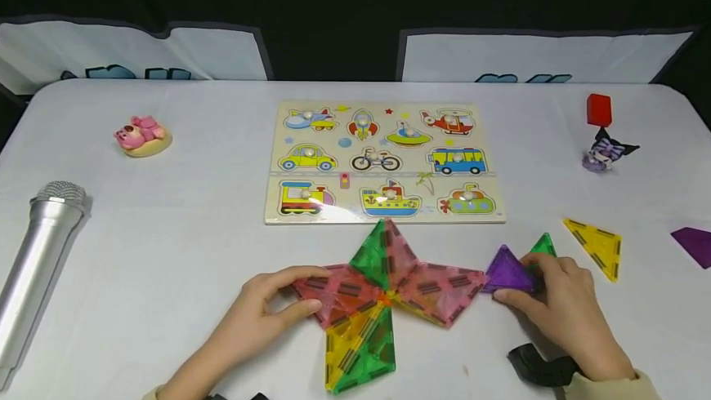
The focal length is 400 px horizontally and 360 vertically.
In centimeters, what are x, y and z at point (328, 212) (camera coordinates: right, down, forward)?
(-3.2, 1.7, 48.3)

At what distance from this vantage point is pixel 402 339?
406 millimetres

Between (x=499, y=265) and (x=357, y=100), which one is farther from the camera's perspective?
(x=357, y=100)

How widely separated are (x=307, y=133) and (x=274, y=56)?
14.1 cm

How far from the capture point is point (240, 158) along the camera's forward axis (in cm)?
52.8

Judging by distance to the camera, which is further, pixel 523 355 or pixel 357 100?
pixel 357 100

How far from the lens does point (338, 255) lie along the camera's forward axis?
45.2cm

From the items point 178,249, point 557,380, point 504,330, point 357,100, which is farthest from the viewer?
point 357,100

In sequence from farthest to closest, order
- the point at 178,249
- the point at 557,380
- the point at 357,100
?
1. the point at 357,100
2. the point at 178,249
3. the point at 557,380

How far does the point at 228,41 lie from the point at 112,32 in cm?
14.3

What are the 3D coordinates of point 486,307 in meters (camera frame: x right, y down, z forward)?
(0.142, 0.130, 0.426)

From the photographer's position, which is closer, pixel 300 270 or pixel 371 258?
pixel 300 270

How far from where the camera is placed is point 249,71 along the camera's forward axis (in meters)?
0.604

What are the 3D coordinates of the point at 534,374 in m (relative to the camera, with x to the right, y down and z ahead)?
(0.168, 0.182, 0.366)

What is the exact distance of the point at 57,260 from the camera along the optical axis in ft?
1.439

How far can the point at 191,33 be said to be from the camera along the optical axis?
0.539m

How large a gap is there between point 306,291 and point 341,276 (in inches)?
1.55

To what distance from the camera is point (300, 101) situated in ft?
1.944

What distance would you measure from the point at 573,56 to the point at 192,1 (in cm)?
54.0

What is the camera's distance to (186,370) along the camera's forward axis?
339 mm

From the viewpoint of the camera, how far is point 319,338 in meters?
0.404

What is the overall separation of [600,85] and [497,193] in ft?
1.051

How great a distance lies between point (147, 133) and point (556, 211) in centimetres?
53.0
